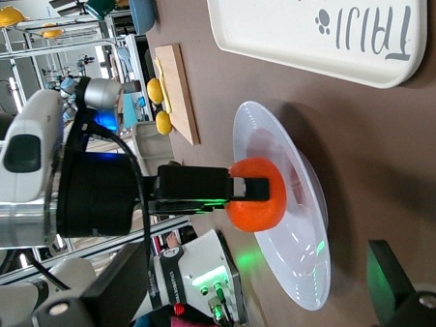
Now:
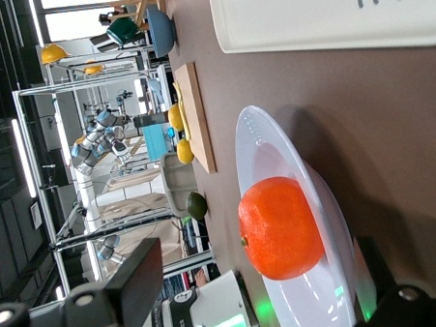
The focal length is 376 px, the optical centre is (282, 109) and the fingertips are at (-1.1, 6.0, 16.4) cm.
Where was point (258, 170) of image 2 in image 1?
[252, 147]
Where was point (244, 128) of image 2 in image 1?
[243, 116]
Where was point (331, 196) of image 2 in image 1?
[311, 168]
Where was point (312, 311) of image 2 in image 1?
[294, 250]
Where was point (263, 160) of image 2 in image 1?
[257, 140]
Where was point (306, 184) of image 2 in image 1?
[298, 163]
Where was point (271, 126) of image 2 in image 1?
[268, 117]
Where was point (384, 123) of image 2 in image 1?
[350, 124]
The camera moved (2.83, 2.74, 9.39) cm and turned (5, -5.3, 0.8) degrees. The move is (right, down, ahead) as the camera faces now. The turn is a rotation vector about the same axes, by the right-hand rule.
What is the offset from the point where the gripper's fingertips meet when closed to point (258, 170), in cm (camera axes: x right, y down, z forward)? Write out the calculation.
Match in image 1: (252, 147)
Lens distortion: small
Without the rotation = (252, 147) rotated by (-5, 5.3, -0.8) degrees = (287, 181)
Disparity in x = 287 - 258 = 29 px
Pixels from centre = 287 - 282 = 5 px
Depth = (focal length * move right - pixels from centre * move ahead) / disparity = (376 * 2.83 - 5 * 9.39) / 29 = (1064.08 - 46.95) / 29 = 1017.13 / 29 = 35.1 cm
Right of the camera = (x - centre x) * depth / focal length = (258 - 282) * 35.1 / 376 = -2.2 cm
Down from the camera = (y - centre y) * depth / focal length = (170 - 109) * 35.1 / 376 = 5.7 cm
From the fingertips = (right, down, depth) - fingertips = (-2.2, 5.7, 35.1) - (-1.1, 6.0, 16.4) = (-1.1, -0.3, 18.7) cm
Between the fingers? no
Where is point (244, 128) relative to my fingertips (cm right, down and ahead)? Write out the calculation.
Match in image 1: (243, 116)
Lens distortion: small
Without the rotation = (243, 116) rotated by (-5, 5.3, -0.8) degrees = (278, 149)
Disparity in x = 278 - 244 = 34 px
Pixels from centre = 278 - 282 = -4 px
Depth = (focal length * move right - pixels from centre * move ahead) / disparity = (376 * 2.83 - (-4) * 9.39) / 34 = (1064.08 - (-37.56)) / 34 = 1101.64 / 34 = 32.4 cm
Right of the camera = (x - centre x) * depth / focal length = (244 - 282) * 32.4 / 376 = -3.3 cm
Down from the camera = (y - centre y) * depth / focal length = (128 - 109) * 32.4 / 376 = 1.6 cm
From the fingertips = (right, down, depth) - fingertips = (-3.3, 1.6, 32.4) - (-1.1, 6.0, 16.4) = (-2.2, -4.4, 16.0) cm
Between the fingers? no
